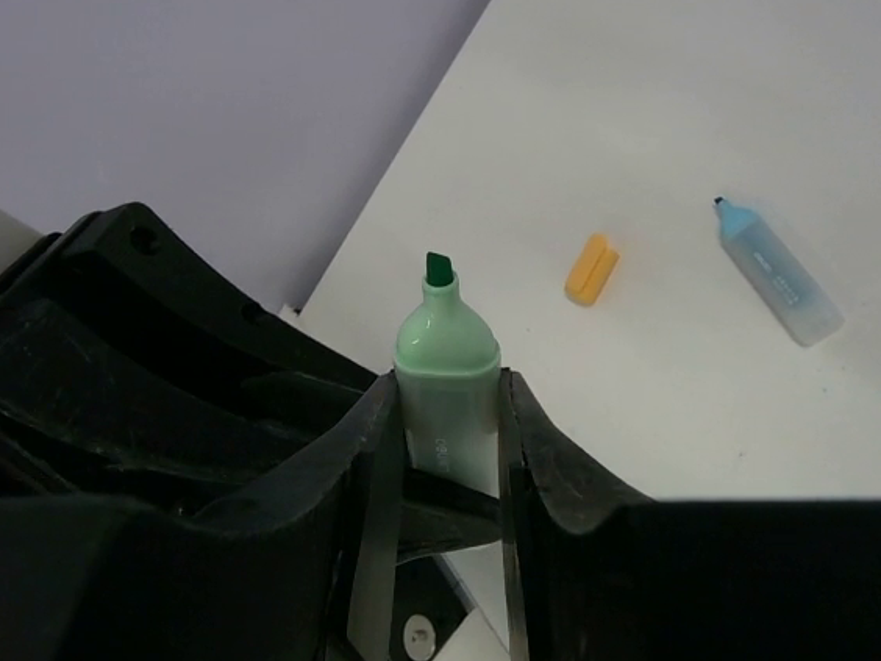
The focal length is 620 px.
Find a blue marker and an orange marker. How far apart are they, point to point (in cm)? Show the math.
Blue marker: at (795, 299), depth ≈ 31.5 cm
Orange marker: at (594, 264), depth ≈ 40.1 cm
Offset across the image ≈ 9.0 cm
Depth offset = 40.1 - 31.5 = 8.6 cm
Distance = √(offset across the image² + depth offset²) = √(9.0² + 8.6²) = 12.4 cm
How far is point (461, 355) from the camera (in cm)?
13.3
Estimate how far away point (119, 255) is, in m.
0.143
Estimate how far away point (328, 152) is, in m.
0.602
